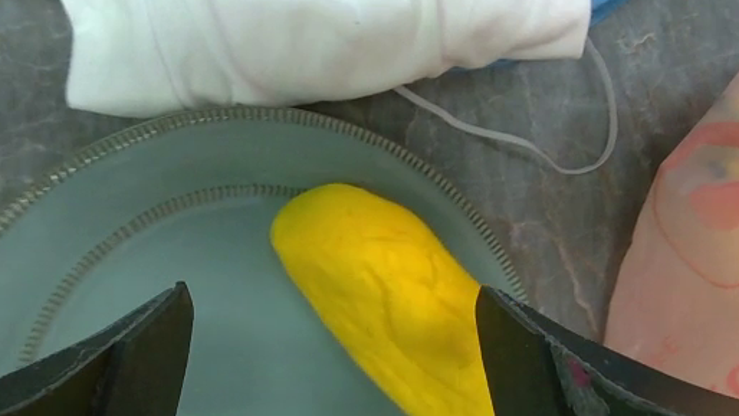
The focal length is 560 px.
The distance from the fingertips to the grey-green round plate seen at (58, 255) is 97 mm.
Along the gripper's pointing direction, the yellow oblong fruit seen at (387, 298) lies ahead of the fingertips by 14 mm.
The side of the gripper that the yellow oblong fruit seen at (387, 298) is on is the right.
